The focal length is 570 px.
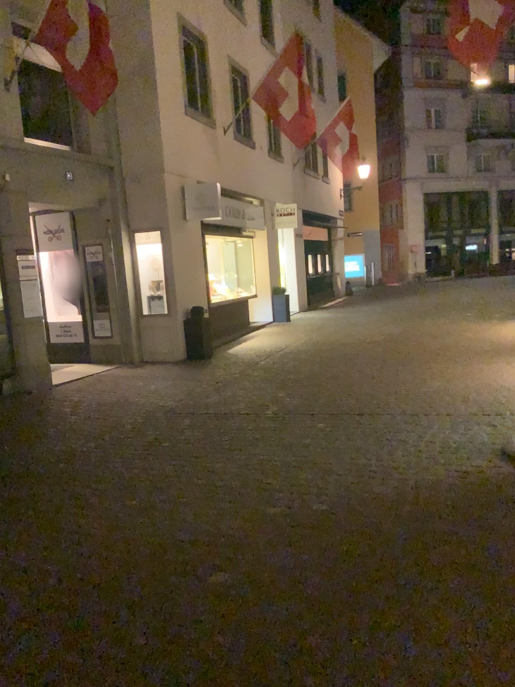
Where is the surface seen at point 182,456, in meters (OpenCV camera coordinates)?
(-0.62, 1.01, 4.76)

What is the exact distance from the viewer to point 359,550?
288 cm

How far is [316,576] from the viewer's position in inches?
106

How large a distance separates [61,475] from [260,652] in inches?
114

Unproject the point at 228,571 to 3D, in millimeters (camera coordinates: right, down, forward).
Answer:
(-141, 1176, 2842)

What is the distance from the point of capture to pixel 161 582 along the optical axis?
282cm

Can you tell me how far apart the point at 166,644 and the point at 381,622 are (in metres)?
0.88

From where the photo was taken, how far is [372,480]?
3.74 metres

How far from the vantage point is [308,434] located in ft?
16.0

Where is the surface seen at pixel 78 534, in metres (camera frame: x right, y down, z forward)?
(-1.10, 1.22, 3.51)

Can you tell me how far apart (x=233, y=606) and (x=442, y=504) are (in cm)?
139

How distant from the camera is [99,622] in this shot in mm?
2561

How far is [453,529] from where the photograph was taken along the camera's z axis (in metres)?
2.97

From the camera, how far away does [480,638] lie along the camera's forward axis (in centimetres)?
213

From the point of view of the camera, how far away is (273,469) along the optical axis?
4191mm
